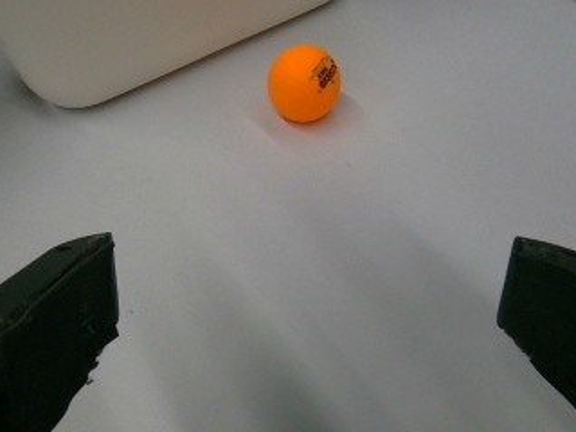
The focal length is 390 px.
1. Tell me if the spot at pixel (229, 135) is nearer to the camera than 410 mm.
yes
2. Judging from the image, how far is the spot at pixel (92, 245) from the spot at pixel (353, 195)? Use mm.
Just about 145 mm.
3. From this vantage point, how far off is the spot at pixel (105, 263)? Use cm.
It's 7 cm away.
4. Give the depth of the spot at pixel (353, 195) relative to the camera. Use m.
Looks like 0.20 m.
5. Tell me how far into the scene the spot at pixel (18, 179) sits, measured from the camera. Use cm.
I'd estimate 21 cm.
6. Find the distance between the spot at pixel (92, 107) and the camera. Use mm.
Approximately 242 mm.
